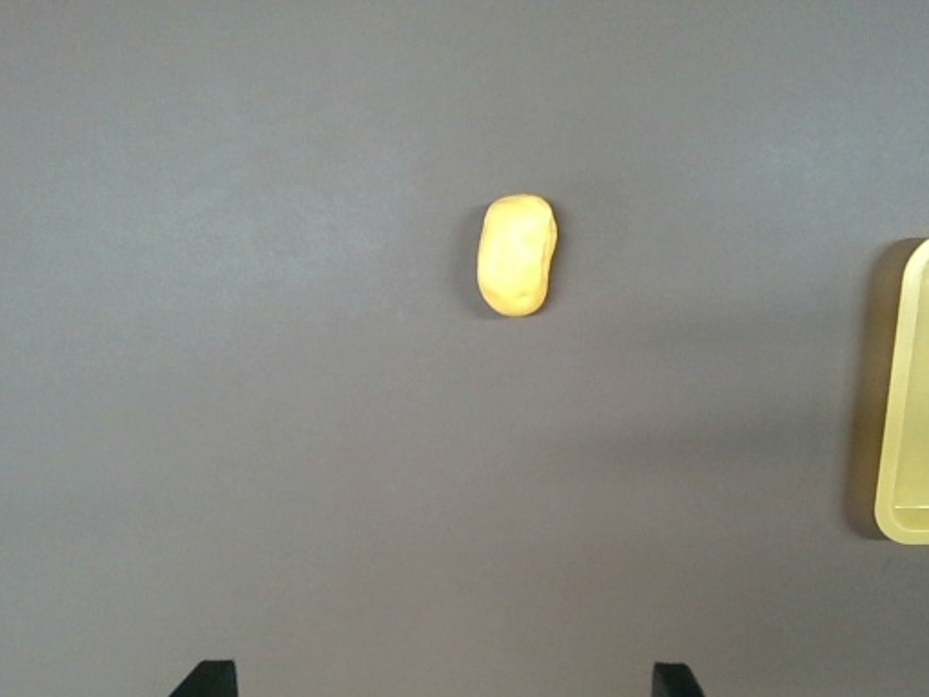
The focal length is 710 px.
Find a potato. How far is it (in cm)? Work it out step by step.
Position in the image: (518, 236)
Edge pixels: (505, 315), (526, 195)
Size in pixels = sqrt((526 - 505)^2 + (315 - 195)^2) = 122 px
Physical size: about 8.9 cm
Distance from the camera = focal length * physical size / size in pixels = 710 * 8.9 / 122 = 51.8 cm
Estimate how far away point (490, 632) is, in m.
0.650
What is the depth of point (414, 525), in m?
0.628
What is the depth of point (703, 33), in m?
0.532
